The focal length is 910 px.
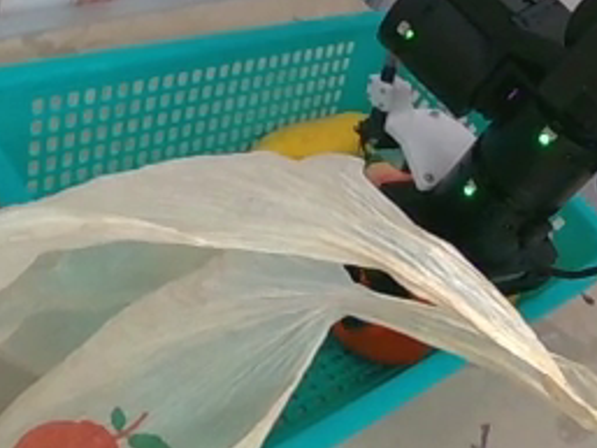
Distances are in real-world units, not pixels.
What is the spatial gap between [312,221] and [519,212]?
218 mm

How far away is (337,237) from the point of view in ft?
0.845

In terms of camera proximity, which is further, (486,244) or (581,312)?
(581,312)

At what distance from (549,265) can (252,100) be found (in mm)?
246

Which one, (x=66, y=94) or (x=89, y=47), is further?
(x=89, y=47)

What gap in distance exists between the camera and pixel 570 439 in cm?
60.5

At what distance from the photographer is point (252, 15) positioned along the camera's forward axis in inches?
33.02

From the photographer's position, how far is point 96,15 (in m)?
0.756

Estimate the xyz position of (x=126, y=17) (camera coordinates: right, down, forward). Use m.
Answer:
(-0.139, -0.171, 0.769)

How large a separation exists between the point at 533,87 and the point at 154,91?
251 millimetres

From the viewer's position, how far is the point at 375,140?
0.534 m

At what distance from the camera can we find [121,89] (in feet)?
1.798

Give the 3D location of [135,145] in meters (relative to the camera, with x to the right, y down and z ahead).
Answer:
(-0.099, -0.050, 0.584)

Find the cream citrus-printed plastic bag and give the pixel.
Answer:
(89, 323)

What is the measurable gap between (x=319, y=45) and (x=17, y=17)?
0.240 m

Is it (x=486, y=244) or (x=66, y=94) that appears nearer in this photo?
(x=486, y=244)

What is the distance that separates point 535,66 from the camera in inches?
15.89

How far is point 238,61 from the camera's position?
1.967ft

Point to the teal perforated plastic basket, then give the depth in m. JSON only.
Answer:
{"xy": [135, 103], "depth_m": 0.563}
